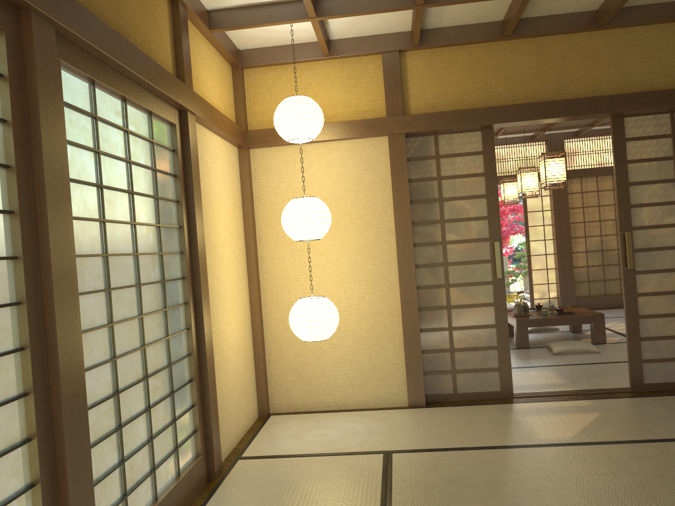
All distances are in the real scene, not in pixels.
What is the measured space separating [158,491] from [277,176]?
2.74 m

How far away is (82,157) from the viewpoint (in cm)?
240

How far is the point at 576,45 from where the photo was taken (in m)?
4.64

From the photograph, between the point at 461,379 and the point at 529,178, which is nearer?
the point at 461,379

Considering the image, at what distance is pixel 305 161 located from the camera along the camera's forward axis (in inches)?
191

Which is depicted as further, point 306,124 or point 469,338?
point 469,338

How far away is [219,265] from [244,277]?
0.64 metres

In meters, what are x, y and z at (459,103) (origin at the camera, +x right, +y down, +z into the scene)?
(0.99, -1.21, 4.74)

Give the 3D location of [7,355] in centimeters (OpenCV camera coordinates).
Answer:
(-105, 33, 185)

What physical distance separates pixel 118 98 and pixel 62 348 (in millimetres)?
1293

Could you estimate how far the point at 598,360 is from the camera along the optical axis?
591 centimetres

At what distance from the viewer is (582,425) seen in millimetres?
3962

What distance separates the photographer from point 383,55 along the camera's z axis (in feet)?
15.6

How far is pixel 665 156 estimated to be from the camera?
4.71m

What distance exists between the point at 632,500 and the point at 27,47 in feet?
10.6

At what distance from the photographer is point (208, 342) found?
3.57m

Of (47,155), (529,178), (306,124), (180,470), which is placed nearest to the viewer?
(47,155)

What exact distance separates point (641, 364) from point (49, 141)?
4.58 metres

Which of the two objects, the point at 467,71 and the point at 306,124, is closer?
the point at 306,124

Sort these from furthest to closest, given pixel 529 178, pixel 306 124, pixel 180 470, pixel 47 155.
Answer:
pixel 529 178 → pixel 306 124 → pixel 180 470 → pixel 47 155

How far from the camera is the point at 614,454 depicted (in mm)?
3411

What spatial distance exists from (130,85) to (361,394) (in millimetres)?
3069

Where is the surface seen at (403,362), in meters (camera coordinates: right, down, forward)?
(0.54, 0.90, 4.80)
